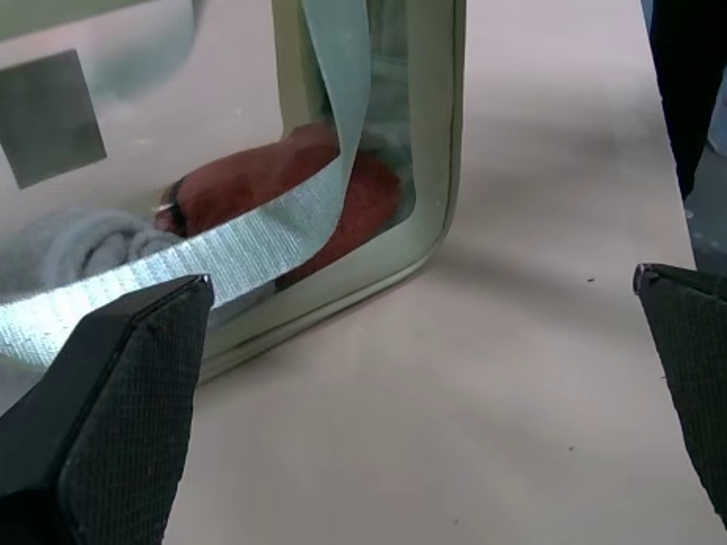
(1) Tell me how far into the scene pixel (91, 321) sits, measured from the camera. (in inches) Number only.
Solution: 3.1
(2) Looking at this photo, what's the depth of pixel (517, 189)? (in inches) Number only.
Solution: 11.9
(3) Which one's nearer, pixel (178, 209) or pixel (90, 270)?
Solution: pixel (90, 270)
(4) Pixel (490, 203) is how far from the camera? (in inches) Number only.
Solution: 11.5
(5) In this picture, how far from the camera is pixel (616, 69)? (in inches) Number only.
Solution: 15.9
